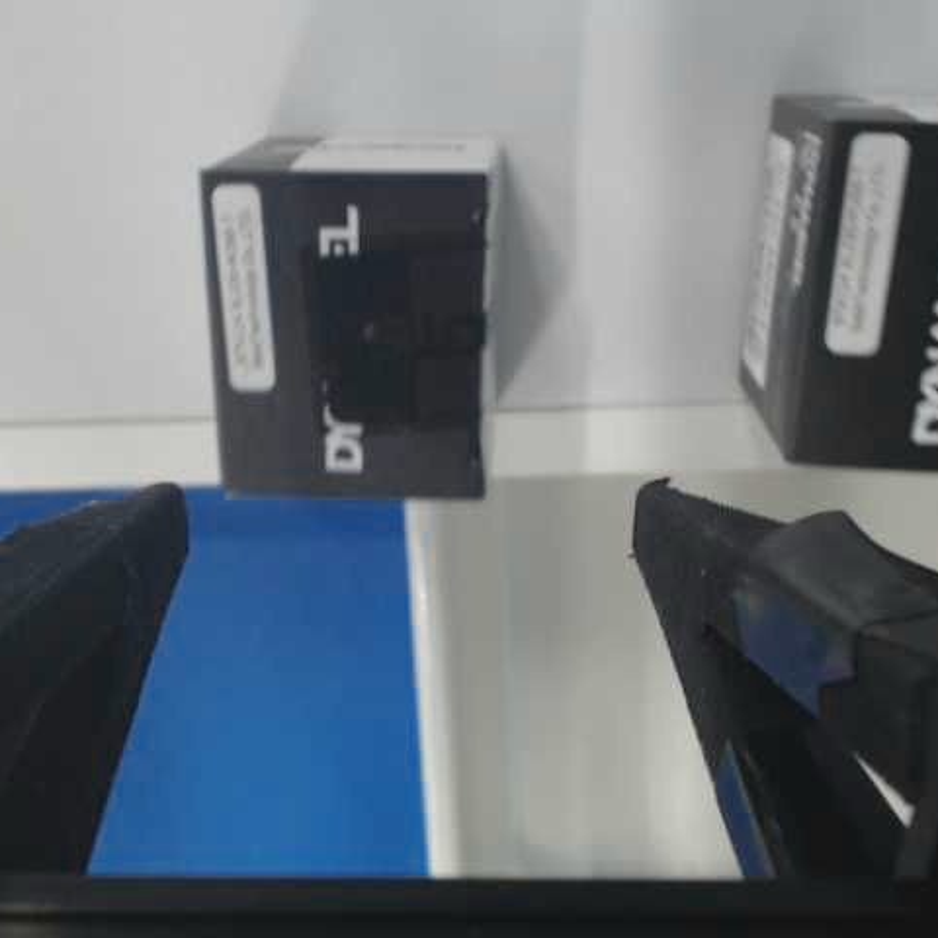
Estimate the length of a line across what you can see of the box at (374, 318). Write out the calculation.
Physical span ≈ 4.7 cm
Edge pixels: (212, 317), (488, 319)
Apparent span = √((488 − 212)² + (319 − 317)²) = 276 px
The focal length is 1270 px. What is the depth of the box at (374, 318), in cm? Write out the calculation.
Distance = focal length × physical span / apparent span = 1270 × 4.7 / 276 = 21.6 cm
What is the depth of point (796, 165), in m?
0.22
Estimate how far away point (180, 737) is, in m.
0.41
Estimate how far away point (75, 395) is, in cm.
28.1
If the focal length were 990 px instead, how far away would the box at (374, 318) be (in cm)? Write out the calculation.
Distance = focal length × physical span / apparent span = 990 × 4.7 / 276 = 16.9 cm
